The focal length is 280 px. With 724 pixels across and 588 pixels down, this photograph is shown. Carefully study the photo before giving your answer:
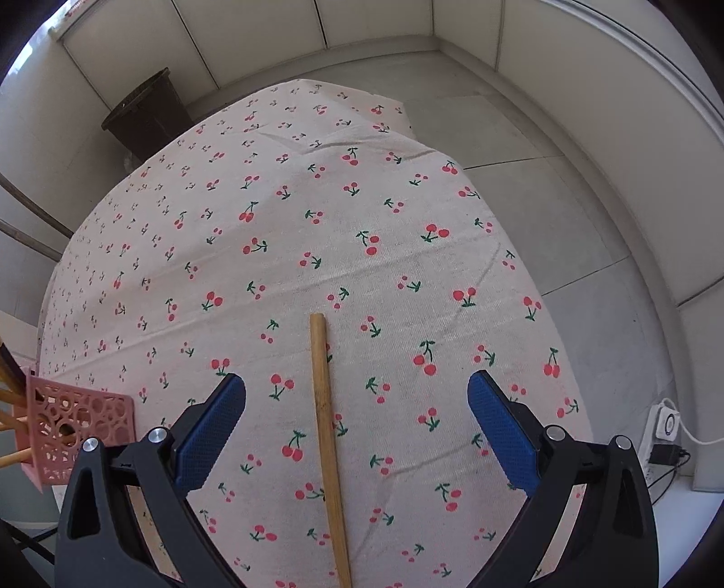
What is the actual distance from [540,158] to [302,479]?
0.736 meters

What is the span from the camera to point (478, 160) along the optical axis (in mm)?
511

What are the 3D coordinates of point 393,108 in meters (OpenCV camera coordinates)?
(0.043, -0.226, 0.273)

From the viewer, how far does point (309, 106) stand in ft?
0.731

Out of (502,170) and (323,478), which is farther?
(502,170)

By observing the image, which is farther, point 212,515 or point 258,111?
point 258,111

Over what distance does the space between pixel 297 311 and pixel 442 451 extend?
11.2 cm

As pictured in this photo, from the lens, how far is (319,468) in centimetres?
12.9

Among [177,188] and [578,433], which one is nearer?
[578,433]

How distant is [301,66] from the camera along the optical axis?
28.46 inches

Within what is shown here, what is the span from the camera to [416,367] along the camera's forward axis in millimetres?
141

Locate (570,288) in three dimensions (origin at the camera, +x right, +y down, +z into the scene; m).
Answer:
(0.379, -0.018, 0.390)

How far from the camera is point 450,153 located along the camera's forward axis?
1.730 ft

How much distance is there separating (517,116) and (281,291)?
2.634ft

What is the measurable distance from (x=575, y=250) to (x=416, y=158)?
43.5 cm

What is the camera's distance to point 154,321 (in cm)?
17.6

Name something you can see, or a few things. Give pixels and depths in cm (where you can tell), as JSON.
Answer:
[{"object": "cloth-covered table", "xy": [317, 204], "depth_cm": 18.3}, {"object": "holder", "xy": [77, 425]}, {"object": "power strip", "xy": [647, 445]}]

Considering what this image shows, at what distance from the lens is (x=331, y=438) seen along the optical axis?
130 mm
